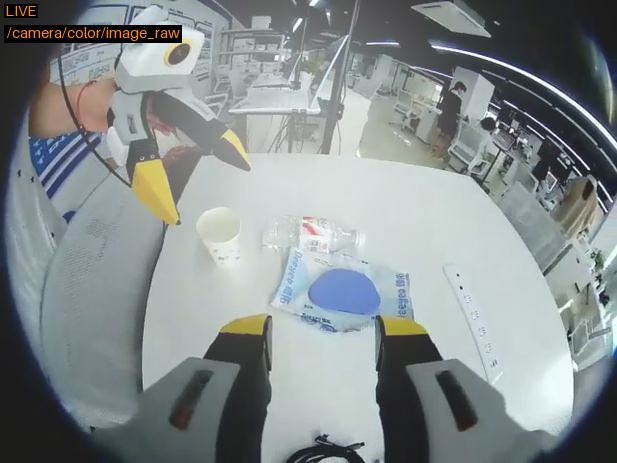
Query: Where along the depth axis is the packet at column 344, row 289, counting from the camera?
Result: 304 millimetres
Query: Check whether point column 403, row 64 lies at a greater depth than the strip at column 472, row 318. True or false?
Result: true
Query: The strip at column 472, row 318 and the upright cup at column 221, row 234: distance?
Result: 494 millimetres
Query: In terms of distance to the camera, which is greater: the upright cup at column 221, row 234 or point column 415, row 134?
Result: point column 415, row 134
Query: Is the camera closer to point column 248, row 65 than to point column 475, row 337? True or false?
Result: false
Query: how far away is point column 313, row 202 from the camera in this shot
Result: 456 millimetres
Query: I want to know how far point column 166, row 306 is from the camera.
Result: 232 millimetres
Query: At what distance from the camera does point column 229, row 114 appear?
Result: 485 millimetres
